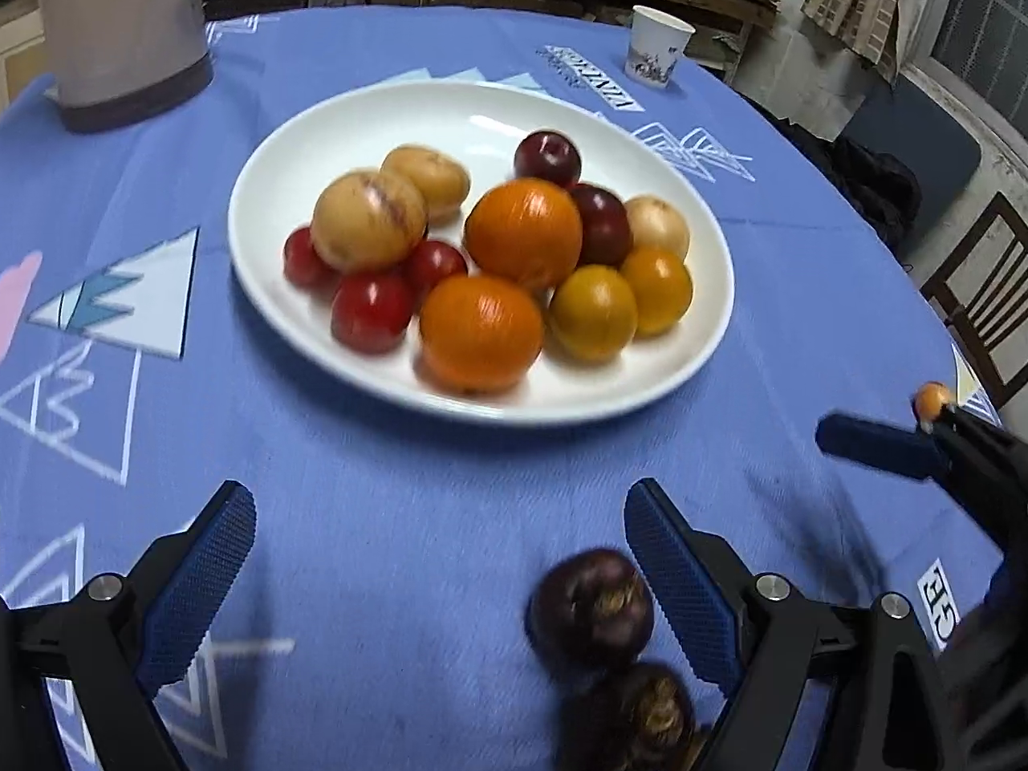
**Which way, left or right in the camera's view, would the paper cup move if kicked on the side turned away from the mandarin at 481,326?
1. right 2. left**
2.

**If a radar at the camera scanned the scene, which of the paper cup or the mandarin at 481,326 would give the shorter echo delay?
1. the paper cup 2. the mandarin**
2.

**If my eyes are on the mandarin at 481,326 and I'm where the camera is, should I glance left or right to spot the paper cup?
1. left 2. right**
2.

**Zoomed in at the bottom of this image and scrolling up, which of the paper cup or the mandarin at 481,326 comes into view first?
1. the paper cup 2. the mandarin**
2.

